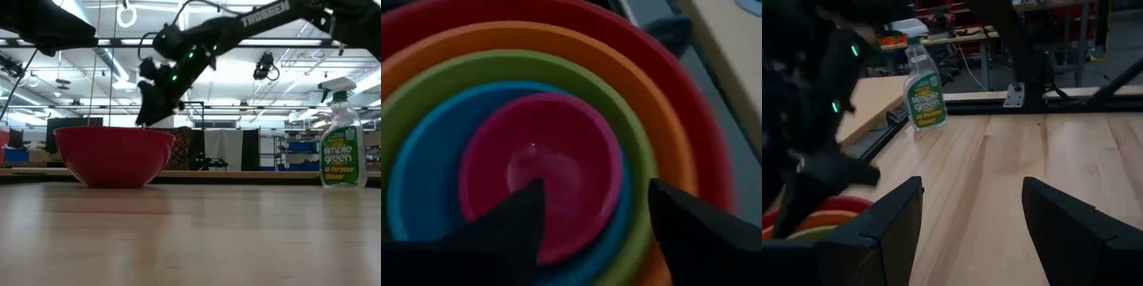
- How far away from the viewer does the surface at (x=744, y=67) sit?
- 29.8 centimetres
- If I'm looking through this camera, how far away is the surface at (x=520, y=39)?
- 19.8 centimetres
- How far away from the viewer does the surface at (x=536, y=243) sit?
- 8.9 centimetres
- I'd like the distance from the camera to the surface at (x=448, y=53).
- 18.7 centimetres
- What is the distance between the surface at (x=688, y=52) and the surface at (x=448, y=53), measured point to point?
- 29.0 centimetres
